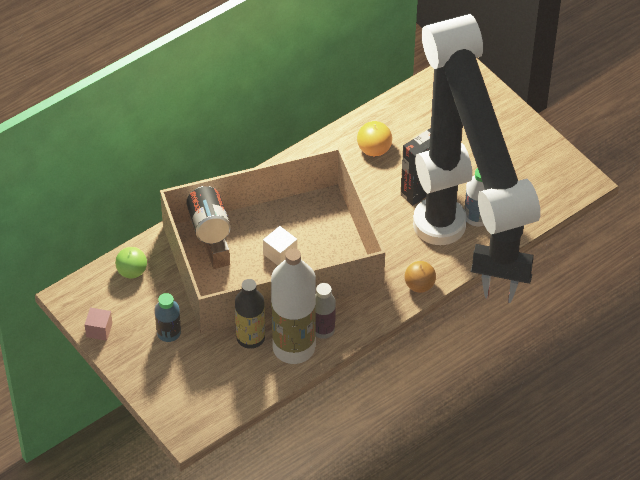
> Estimate the camera's range to the cube at [278, 245]. Roughly is fine.
Somewhere near 4.5 meters.
> Before the grasp: does the bottle at [293, 309] fit within a 0.2 meters grip aperture? True or false?
True.
